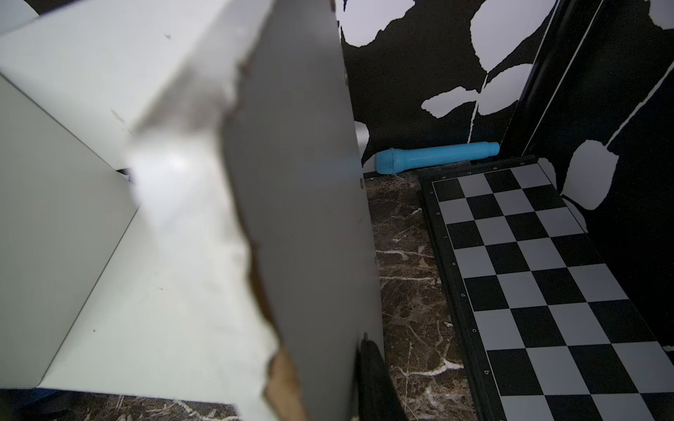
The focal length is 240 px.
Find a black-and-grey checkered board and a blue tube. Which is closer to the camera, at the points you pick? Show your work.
Black-and-grey checkered board: pixel (579, 361), depth ≈ 24.3 cm
Blue tube: pixel (394, 161), depth ≈ 45.5 cm
Compare the depths: 24.3 < 45.5
Closer to the camera: black-and-grey checkered board
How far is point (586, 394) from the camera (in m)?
0.230
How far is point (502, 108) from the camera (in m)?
0.409
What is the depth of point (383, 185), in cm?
47.3
